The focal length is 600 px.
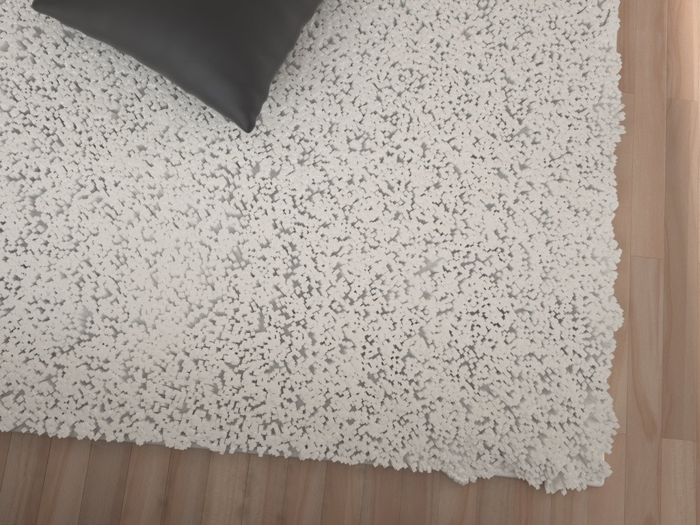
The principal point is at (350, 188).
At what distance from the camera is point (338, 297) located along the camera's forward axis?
1364mm

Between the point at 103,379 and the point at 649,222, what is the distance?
4.35 feet

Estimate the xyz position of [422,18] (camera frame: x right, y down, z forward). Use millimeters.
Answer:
(179, -422, 1493)

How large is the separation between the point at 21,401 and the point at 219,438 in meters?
0.42

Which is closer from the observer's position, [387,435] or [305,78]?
[387,435]

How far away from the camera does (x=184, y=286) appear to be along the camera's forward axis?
135 cm

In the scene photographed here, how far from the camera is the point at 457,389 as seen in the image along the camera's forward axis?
1348 mm

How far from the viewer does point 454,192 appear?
143cm

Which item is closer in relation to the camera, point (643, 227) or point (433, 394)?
point (433, 394)

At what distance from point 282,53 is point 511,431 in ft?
3.22

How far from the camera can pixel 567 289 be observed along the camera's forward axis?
4.61ft

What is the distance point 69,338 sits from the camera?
130 centimetres

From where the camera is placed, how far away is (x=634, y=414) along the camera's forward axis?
140 cm

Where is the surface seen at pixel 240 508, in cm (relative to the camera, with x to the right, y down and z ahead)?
(-24, 70, 130)

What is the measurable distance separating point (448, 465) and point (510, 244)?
1.68ft

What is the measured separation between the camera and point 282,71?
1.44 m

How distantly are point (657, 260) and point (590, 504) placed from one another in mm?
588

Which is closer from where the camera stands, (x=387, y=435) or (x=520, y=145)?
(x=387, y=435)

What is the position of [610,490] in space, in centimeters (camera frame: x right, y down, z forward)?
(59, 69, 137)

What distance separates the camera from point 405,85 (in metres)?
1.46

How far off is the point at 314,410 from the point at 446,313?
366 mm
